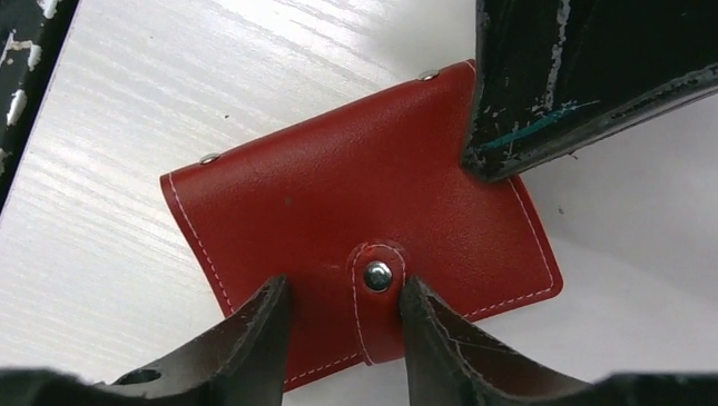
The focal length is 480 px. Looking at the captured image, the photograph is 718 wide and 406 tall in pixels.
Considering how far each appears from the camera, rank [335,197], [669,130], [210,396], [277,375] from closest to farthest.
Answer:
1. [210,396]
2. [277,375]
3. [335,197]
4. [669,130]

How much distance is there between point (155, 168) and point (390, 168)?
7.6 centimetres

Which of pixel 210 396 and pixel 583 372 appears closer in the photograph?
pixel 210 396

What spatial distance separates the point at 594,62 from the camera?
0.11 metres

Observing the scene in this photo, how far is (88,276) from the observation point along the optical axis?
0.507ft

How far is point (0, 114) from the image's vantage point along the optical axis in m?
0.15

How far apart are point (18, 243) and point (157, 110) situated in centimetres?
6.2

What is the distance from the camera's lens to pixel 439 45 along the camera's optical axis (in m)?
0.16

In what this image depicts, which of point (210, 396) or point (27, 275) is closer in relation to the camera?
point (210, 396)

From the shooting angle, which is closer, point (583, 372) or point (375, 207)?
point (375, 207)

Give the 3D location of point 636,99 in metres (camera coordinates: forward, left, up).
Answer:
(0.096, -0.055, 0.020)

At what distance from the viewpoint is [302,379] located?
0.15 metres

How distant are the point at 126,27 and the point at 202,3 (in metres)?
0.03

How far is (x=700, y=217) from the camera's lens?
0.17 m

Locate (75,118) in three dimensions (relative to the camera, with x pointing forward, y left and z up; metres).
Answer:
(0.152, 0.090, 0.027)

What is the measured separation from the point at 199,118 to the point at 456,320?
10.4 centimetres

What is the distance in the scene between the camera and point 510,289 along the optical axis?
0.15 meters

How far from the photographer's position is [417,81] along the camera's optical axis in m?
0.15

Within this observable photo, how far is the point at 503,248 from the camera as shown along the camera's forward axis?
148 millimetres

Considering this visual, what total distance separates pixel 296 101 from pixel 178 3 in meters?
0.05

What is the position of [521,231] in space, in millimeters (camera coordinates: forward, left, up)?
(148, -50, -9)

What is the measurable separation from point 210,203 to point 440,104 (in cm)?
7.4

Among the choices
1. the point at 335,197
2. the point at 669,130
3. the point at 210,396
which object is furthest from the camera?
the point at 669,130
